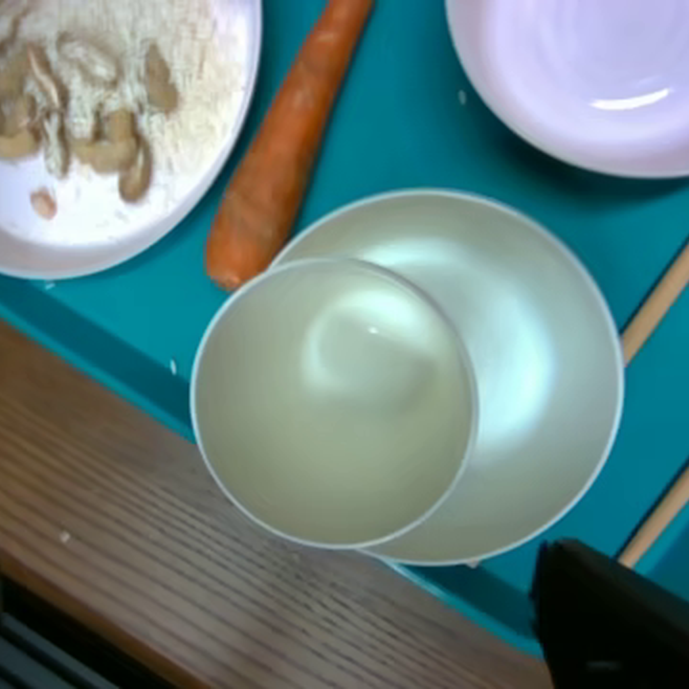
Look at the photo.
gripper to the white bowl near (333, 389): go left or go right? It's right for the white bowl near (333, 389).
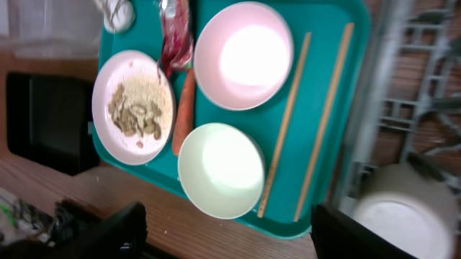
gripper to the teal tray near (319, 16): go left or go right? It's right for the teal tray near (319, 16).
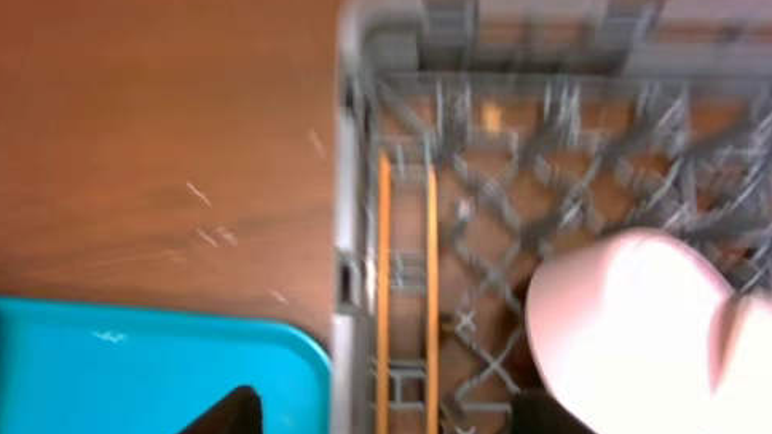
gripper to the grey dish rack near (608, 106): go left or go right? It's right for the grey dish rack near (608, 106).
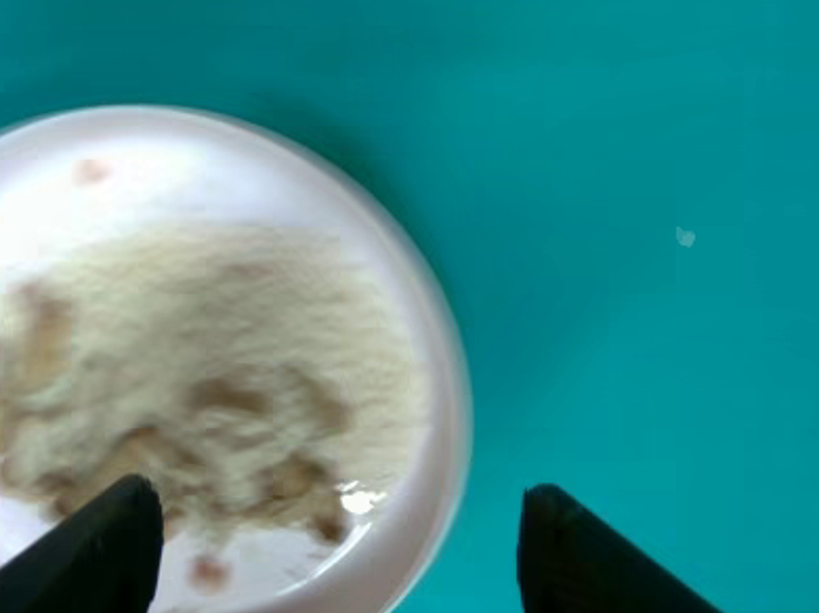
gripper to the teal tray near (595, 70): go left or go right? It's right for the teal tray near (595, 70).
